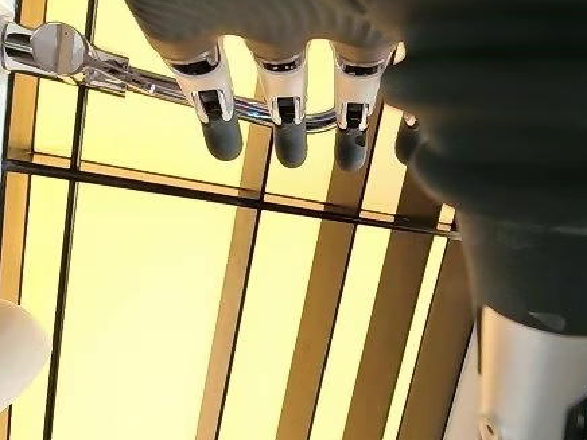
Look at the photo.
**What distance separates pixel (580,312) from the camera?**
5.8 centimeters

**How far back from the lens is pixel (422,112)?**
6.3 centimeters

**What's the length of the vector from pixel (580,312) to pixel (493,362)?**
1.9 centimeters

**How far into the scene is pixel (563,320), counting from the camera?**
6.0 centimeters

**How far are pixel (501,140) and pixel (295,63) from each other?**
11.3 centimeters

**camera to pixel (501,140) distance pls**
5.6 centimeters

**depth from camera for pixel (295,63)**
15.6 centimeters

